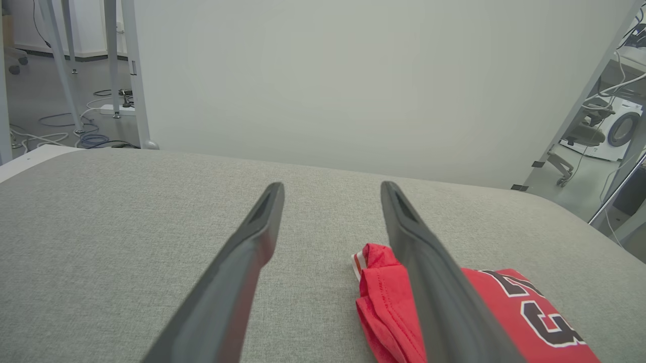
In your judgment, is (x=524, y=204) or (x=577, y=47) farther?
(x=577, y=47)

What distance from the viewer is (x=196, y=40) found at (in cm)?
57.1

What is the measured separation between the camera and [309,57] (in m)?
0.60

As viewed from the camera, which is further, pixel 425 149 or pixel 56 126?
pixel 56 126

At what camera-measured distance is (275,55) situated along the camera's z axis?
0.59 metres

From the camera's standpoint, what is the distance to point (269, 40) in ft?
1.89

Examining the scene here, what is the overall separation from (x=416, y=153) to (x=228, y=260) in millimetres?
743

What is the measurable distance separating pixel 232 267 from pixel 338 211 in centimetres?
29.3

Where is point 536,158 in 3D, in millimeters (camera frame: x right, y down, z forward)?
(674, -44, 763)

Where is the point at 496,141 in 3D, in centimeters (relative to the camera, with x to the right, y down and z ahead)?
(51.8, -9.1, 72.9)

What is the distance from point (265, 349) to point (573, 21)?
91.6 centimetres

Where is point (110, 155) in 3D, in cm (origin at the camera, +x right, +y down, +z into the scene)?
(-35.5, -2.9, 40.0)

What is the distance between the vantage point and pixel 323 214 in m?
0.34

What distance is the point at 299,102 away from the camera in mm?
654

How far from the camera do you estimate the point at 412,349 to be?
170 millimetres

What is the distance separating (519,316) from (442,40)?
0.59 meters

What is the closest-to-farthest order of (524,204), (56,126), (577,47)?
(524,204), (577,47), (56,126)

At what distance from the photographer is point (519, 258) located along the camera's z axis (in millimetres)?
342

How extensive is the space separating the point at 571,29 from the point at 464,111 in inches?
12.16

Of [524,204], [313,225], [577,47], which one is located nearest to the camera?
[313,225]

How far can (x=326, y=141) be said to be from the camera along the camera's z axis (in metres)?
0.71

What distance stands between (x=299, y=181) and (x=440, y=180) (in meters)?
0.56

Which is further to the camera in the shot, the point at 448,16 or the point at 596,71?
the point at 596,71
